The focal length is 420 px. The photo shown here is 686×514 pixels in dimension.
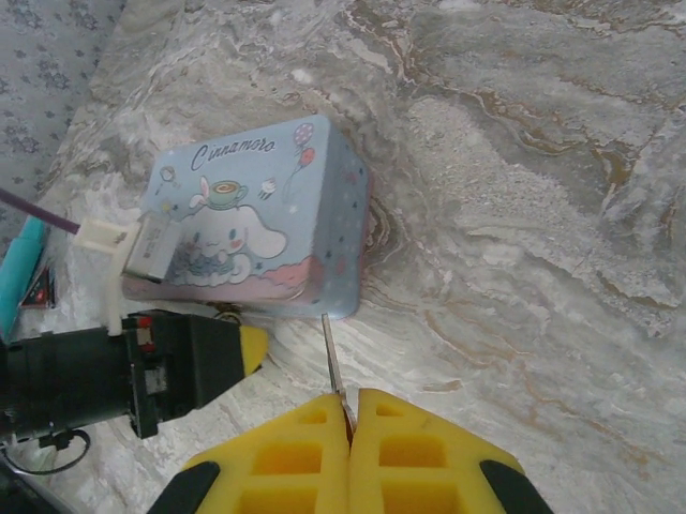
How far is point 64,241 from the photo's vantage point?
52.9cm

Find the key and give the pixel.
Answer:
(332, 359)

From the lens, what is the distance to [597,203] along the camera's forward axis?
25.2 cm

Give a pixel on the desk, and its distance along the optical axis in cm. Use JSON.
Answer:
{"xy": [515, 214], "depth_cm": 27.4}

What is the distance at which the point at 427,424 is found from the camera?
2.93 inches

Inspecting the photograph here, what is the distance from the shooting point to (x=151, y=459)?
35.0cm

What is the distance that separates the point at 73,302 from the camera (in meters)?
0.478

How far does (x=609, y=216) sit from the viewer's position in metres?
0.247

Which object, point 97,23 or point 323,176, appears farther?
point 97,23

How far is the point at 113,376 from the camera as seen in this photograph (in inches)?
9.20

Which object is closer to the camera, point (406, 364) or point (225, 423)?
point (406, 364)

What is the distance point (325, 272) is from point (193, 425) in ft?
0.623

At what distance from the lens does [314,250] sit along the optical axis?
250 millimetres

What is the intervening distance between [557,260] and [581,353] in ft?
0.184

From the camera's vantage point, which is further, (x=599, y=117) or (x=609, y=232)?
(x=599, y=117)

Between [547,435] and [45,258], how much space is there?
0.596 meters

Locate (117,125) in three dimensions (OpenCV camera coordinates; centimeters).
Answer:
(-30.8, -17.9, 56.3)

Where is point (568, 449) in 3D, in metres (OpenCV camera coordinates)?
(0.119, 0.102, 0.220)

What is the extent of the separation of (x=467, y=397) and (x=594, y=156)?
0.559 feet
